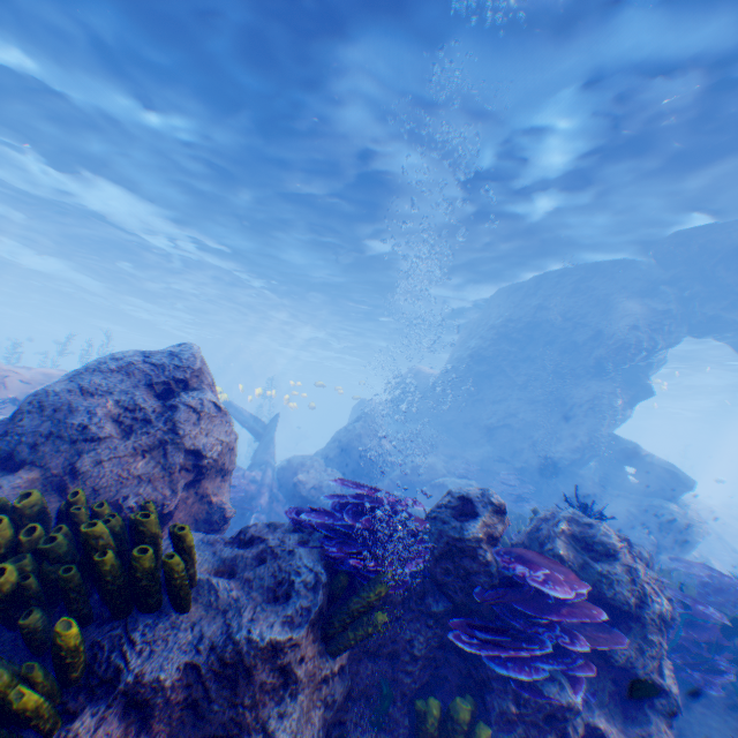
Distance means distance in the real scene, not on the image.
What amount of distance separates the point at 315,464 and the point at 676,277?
51.5 feet

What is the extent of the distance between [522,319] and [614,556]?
1541 cm

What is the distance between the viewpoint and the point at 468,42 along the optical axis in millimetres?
8172

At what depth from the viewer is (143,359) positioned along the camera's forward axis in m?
4.66

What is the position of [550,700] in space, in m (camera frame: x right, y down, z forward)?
(1.54, 2.82, 3.14)

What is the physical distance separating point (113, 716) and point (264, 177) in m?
15.1

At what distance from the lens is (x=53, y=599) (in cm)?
253

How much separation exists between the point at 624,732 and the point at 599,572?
138 cm

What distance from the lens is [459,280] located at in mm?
20016

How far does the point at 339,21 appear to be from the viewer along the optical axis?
26.8 feet

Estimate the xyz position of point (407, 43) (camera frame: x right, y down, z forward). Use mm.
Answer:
(878, -7407, 8391)

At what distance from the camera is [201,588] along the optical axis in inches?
112

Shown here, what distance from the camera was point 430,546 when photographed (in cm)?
366

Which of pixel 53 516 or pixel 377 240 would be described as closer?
pixel 53 516

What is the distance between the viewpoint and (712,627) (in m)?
4.88

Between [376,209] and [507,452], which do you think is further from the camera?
[507,452]

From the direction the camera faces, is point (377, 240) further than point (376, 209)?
Yes

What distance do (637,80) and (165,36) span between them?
11.3 meters

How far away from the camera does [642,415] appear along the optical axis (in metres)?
56.1

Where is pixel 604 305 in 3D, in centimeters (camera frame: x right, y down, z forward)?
(1017, -276, 1591)

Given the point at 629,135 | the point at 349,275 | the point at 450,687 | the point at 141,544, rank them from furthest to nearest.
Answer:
the point at 349,275
the point at 629,135
the point at 450,687
the point at 141,544

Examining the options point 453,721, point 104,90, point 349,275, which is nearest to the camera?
point 453,721

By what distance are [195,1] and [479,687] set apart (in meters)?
13.1
